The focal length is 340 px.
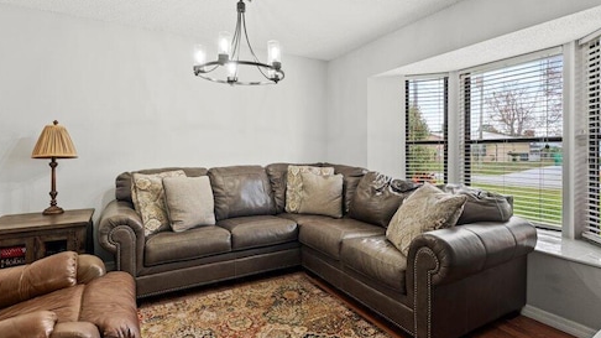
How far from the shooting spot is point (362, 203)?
329 cm

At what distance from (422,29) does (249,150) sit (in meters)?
2.39

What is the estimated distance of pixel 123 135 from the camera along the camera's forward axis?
3534 millimetres

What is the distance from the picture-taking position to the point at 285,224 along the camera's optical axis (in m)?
3.32

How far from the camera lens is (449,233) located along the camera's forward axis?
6.58 feet

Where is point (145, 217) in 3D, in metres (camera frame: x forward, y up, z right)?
(3.06, -0.42, -1.36)

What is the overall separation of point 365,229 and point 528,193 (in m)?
1.53

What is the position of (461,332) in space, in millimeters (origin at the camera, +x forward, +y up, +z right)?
(2048, -997, 993)

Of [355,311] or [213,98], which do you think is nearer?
[355,311]

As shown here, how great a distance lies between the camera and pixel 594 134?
2413 millimetres

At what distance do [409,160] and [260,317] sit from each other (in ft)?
8.37

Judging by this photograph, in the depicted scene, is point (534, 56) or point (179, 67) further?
point (179, 67)

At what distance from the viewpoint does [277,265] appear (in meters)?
3.31

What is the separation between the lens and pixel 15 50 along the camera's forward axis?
3.11 metres

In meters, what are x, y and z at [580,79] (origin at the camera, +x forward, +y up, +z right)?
(2.52, 0.71, 2.23)

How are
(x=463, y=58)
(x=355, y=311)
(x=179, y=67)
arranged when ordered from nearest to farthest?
(x=355, y=311) → (x=463, y=58) → (x=179, y=67)

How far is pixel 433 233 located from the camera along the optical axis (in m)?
2.00

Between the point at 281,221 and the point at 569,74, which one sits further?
the point at 281,221

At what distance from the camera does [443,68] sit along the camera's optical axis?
139 inches

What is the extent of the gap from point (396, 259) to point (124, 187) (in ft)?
8.74

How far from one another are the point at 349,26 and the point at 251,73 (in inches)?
55.6

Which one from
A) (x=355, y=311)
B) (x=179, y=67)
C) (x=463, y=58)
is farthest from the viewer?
(x=179, y=67)

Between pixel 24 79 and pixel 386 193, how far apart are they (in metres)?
3.47
